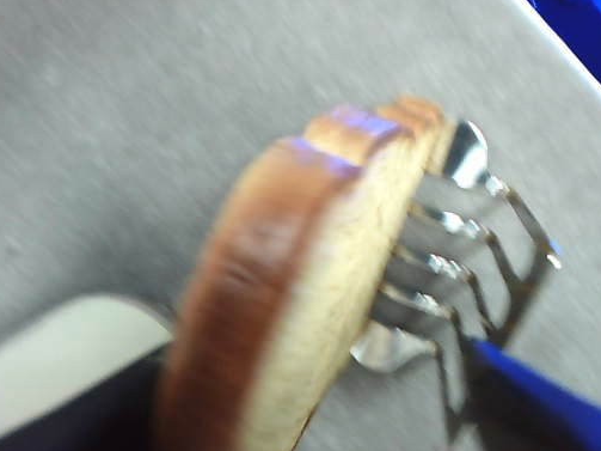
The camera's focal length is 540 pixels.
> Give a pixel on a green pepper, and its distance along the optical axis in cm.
I'd need a view that shows the green pepper, and this one doesn't.
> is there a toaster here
no
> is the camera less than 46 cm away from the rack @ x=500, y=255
yes
